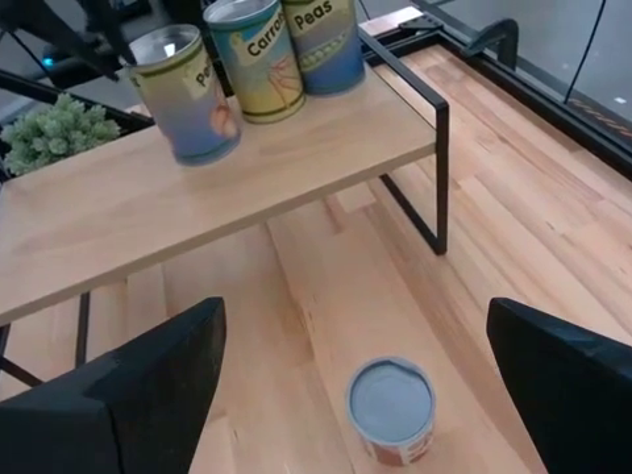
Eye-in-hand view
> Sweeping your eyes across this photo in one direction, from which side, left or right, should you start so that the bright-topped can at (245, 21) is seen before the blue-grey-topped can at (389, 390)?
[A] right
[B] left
[B]
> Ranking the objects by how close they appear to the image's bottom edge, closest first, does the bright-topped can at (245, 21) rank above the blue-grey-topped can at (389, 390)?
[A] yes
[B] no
[B]
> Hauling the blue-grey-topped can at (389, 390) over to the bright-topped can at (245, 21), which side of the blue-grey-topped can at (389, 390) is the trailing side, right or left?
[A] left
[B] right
[B]
